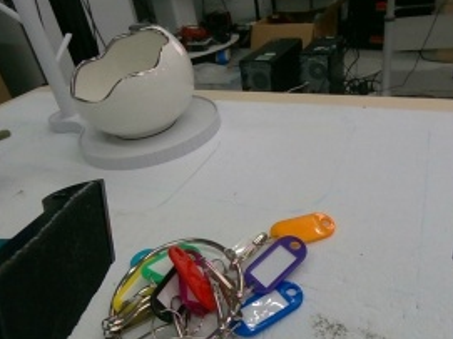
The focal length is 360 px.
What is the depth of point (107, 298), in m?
0.236
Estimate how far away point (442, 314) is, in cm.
19.4
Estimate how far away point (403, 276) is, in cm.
21.8
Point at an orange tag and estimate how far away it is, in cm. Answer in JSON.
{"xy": [311, 226], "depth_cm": 25.7}
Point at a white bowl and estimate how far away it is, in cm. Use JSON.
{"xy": [132, 89], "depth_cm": 34.4}
